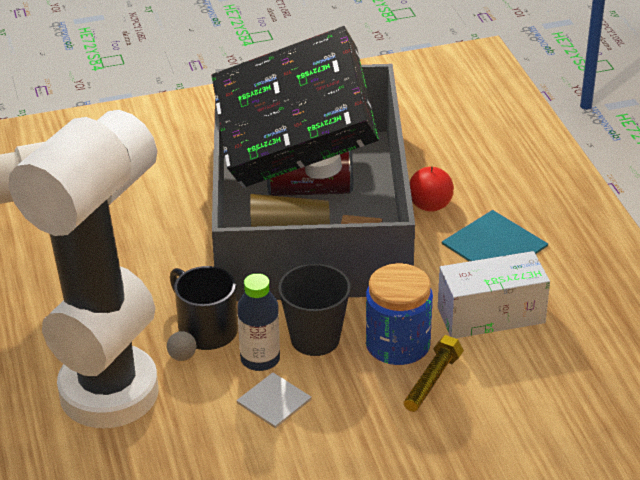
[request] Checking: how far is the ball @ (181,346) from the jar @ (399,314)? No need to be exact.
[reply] approximately 28 centimeters
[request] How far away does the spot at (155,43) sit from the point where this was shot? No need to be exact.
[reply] approximately 378 centimeters
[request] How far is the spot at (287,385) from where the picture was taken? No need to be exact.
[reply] approximately 189 centimeters
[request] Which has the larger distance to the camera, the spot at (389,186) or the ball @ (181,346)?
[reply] the spot at (389,186)
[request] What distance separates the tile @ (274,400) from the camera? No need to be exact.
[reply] approximately 187 centimeters
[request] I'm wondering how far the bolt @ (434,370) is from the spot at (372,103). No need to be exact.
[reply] approximately 54 centimeters
